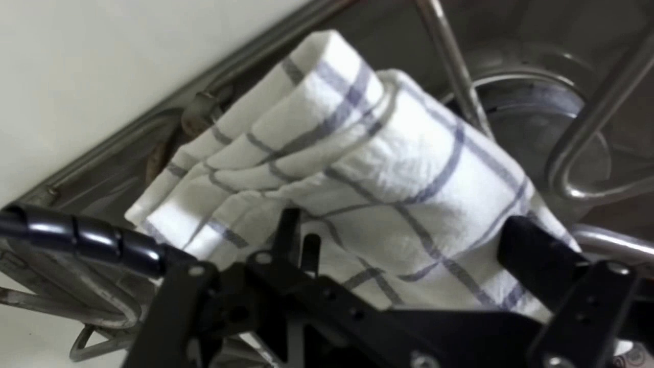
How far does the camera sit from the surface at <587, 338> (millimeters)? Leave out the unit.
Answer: 77
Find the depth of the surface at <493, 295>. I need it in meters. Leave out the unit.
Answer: 0.159
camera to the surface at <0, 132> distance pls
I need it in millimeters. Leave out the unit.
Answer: 201
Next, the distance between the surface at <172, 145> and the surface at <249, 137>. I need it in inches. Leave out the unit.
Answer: 2.1
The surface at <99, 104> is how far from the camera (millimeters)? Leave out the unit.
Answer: 184
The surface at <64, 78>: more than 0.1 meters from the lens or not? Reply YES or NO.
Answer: YES
